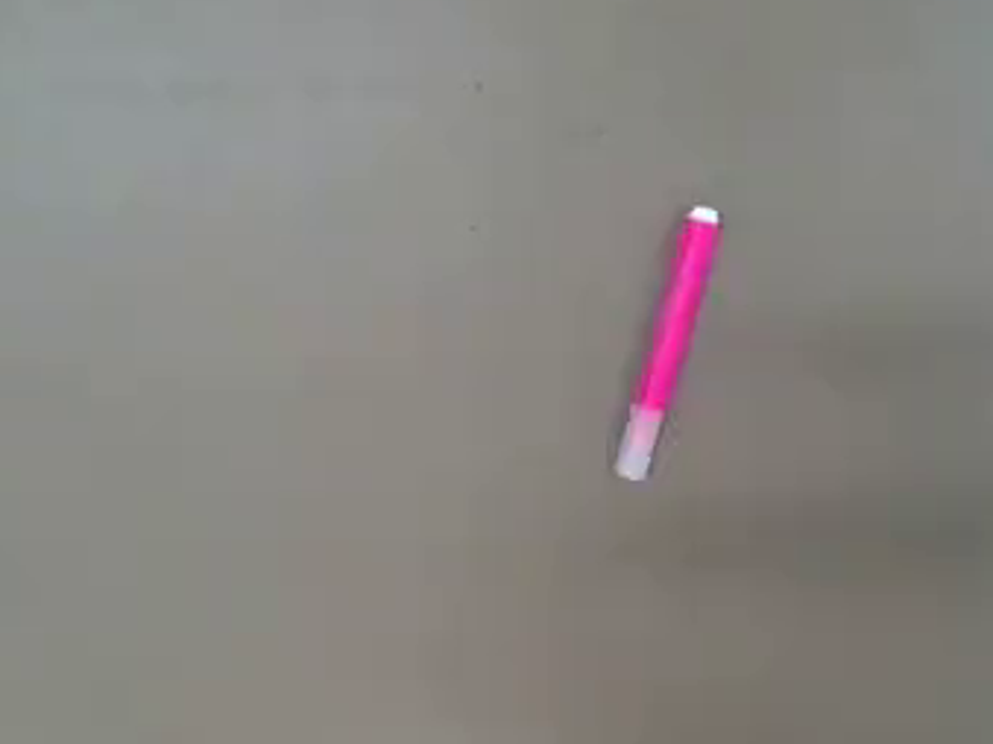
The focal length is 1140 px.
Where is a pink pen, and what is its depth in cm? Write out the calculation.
Location: (698, 241)
Endpoints: (631, 477), (707, 210)
Size in pixels = sqrt((707 - 631)^2 + (477 - 210)^2) = 278 px
True size: about 13.1 cm
Depth = focal length * true size / size in pixels = 1140 * 13.1 / 278 = 53.7 cm
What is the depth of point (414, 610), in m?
0.582
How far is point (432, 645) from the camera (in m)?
0.586
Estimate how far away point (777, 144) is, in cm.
52.5
